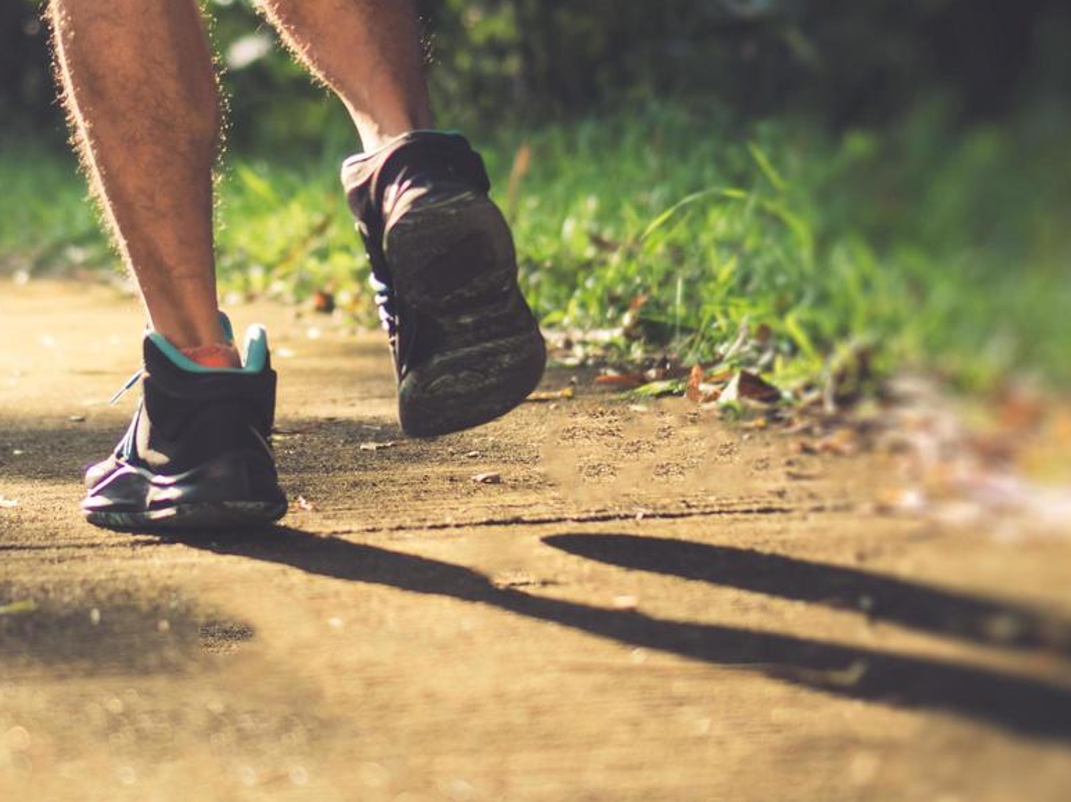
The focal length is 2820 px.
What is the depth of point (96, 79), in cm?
226.1
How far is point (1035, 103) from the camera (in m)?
1.250
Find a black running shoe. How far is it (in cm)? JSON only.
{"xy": [445, 281], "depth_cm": 215.5}
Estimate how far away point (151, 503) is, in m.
2.217
